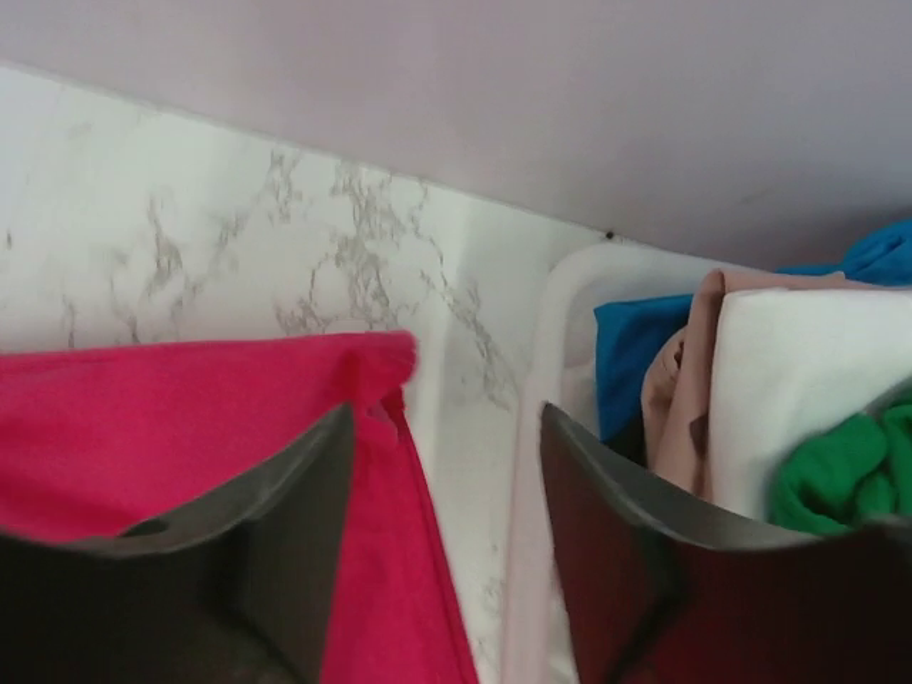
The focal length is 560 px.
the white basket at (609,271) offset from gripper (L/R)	0.07 m right
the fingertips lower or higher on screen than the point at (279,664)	higher
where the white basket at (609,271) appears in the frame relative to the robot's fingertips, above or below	above
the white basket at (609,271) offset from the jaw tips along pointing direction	0.09 m
